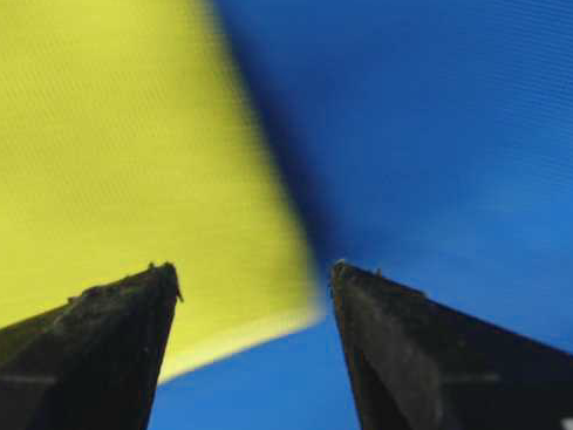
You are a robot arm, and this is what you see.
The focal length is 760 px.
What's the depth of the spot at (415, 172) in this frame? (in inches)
The spot at (415, 172) sits about 8.3 in away.
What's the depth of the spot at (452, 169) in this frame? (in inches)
The spot at (452, 169) sits about 8.2 in away.
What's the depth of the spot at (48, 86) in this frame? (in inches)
The spot at (48, 86) sits about 7.8 in away.
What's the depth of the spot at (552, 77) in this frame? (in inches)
The spot at (552, 77) sits about 7.8 in away.
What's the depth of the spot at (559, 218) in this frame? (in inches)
The spot at (559, 218) sits about 8.2 in away.
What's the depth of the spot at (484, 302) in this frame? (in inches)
The spot at (484, 302) sits about 8.5 in away.
